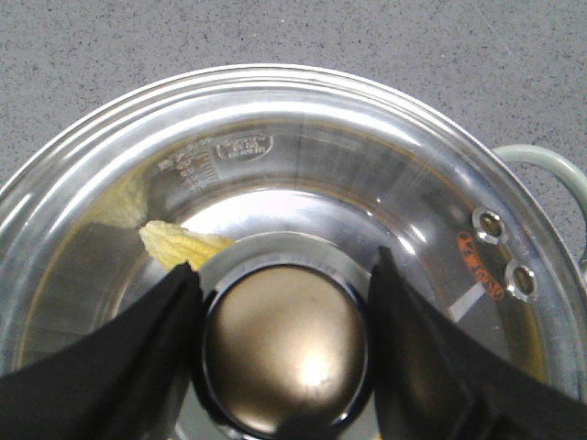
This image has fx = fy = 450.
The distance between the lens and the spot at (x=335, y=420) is 0.10 meters.
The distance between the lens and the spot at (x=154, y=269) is 0.24 meters.
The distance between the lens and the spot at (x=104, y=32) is 0.38 meters.
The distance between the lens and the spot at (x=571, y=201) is 0.34 meters.
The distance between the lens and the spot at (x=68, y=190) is 0.19 meters.
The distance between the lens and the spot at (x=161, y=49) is 0.37 meters.
